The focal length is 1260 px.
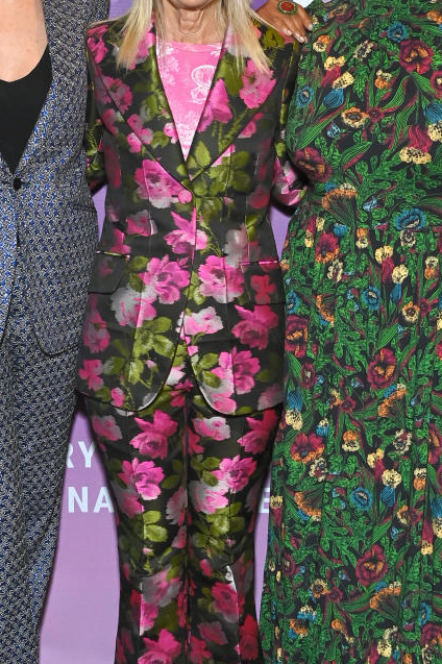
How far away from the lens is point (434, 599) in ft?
8.69

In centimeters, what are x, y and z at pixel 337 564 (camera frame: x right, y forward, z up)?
(24, 267, -48)

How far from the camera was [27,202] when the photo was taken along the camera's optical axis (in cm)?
256

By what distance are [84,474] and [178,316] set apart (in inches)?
33.1

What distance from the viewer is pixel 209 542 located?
2729 mm

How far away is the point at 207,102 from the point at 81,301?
0.51m

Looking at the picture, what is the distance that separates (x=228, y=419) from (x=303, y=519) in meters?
0.27

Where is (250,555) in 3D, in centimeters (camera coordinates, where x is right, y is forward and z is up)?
(6, 279, -49)

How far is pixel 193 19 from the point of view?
2.58 m

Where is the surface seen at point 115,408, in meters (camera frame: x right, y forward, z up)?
(-0.22, 2.63, -0.16)

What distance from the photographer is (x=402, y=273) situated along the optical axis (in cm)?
255

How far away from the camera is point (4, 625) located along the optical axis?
2.71 metres

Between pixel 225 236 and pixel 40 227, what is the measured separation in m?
0.38

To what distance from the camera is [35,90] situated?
2.57 m

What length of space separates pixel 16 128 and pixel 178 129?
33 cm

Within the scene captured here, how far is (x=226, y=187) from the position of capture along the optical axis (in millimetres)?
2583

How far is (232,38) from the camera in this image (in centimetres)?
259

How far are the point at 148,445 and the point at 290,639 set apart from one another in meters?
0.53
